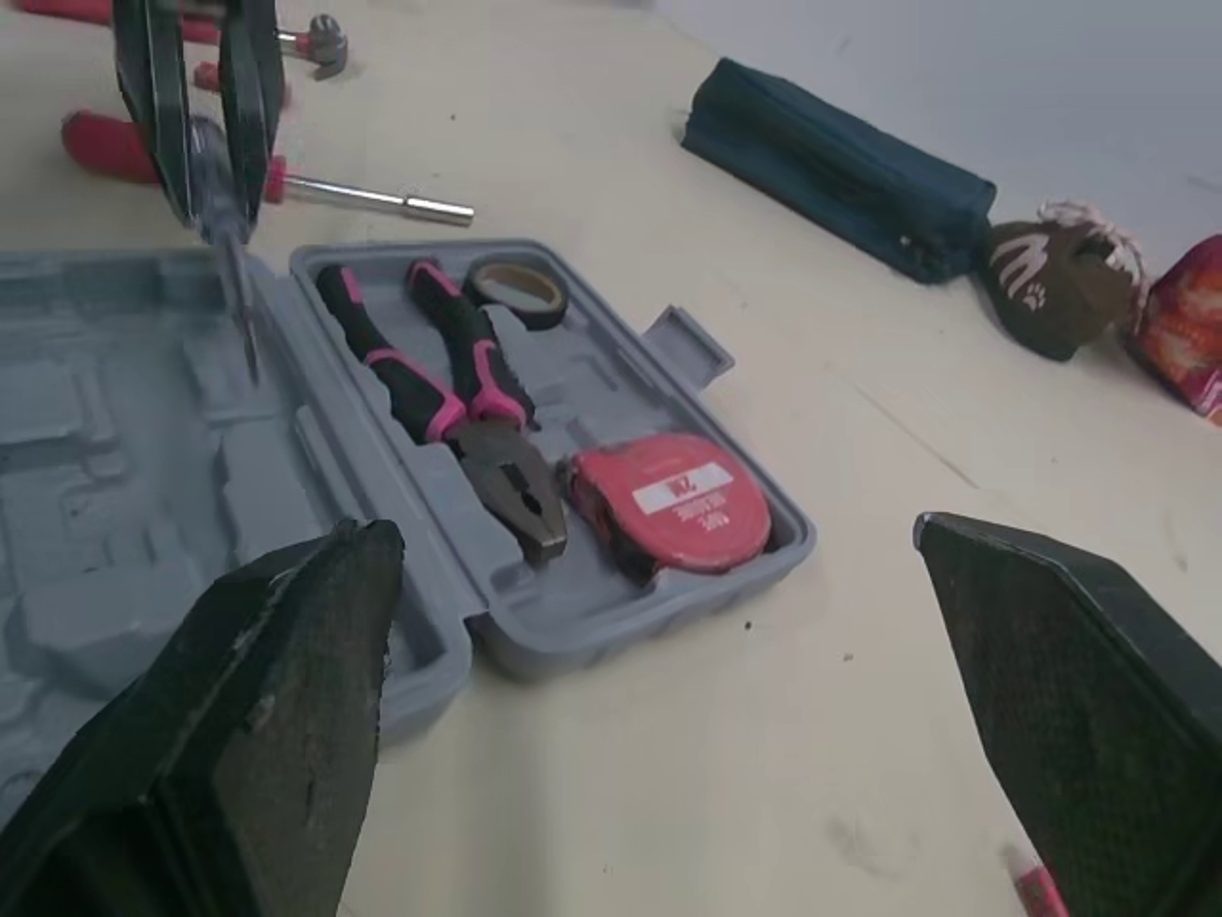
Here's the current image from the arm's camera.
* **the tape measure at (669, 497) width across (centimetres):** 5.9
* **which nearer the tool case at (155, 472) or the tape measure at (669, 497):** tool case
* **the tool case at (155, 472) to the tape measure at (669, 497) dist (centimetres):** 14.9
